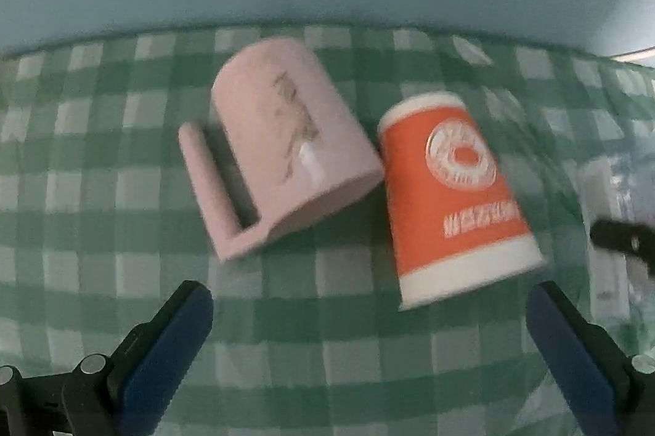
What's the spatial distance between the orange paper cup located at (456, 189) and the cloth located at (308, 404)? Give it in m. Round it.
0.16 metres

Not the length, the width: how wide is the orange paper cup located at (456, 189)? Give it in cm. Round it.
6 centimetres

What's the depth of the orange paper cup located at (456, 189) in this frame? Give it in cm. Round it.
18 centimetres

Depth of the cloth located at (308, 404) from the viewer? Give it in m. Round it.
0.20 metres

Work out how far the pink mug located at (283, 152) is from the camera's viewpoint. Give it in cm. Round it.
17 centimetres

